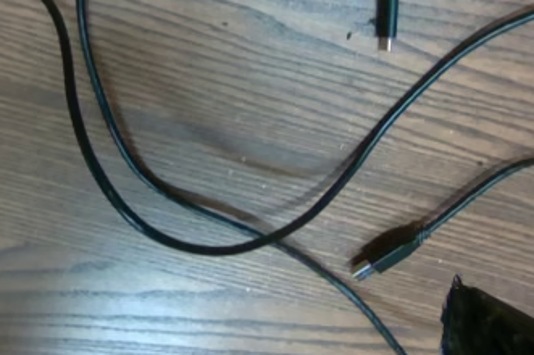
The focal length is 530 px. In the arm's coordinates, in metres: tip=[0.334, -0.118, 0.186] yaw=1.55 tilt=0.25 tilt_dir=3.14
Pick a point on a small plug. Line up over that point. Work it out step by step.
Small plug: at (397, 242)
Where the gripper would land: (193, 115)
Gap right in the picture ≈ 0.115 m
Gap up in the picture ≈ -0.070 m
Picture right, in the arm's axes = (cos(yaw), sin(yaw)) = (cos(1.55), sin(1.55)) = (0.021, 1.000)
Picture up, in the arm's axes = (-sin(yaw), cos(yaw)) = (-1.000, 0.021)
Move = gap right · picture right + gap up · picture up = 0.115 · (0.021, 1.000) + (-0.070) · (-1.000, 0.021) = (0.072, 0.114) m
Target = tip + move = (0.334, -0.118) + (0.072, 0.114) = (0.406, -0.004) m
Length of the move = √(0.072² + 0.114²) = 0.135 m
Lined up before the move (within 0.02 m)? 0.135 ≥ 0.02, so no
